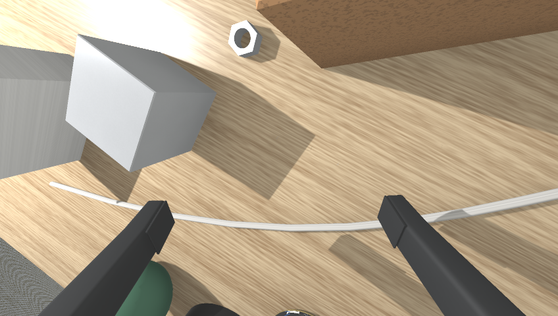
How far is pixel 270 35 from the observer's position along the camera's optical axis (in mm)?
123

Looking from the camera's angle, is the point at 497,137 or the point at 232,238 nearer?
the point at 497,137

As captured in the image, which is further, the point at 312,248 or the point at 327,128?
the point at 312,248

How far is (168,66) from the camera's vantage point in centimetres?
13.3

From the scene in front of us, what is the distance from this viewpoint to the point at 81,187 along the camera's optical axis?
21.9 centimetres

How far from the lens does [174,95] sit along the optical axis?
0.109 m

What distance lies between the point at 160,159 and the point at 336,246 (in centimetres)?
13.0

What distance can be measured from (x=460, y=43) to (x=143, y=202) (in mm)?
244

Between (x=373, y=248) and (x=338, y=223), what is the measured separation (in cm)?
2.8

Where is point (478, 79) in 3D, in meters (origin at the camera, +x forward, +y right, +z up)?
(0.101, 0.094, 0.037)

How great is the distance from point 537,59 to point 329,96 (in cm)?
8.9

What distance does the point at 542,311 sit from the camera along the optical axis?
11.9 cm

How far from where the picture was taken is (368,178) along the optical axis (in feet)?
0.421

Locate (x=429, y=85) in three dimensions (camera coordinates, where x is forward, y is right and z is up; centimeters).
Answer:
(10.7, 7.5, 3.6)

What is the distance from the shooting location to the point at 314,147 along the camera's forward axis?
0.133 meters

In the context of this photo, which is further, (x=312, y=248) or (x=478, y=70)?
(x=312, y=248)

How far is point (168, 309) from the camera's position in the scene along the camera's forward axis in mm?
188
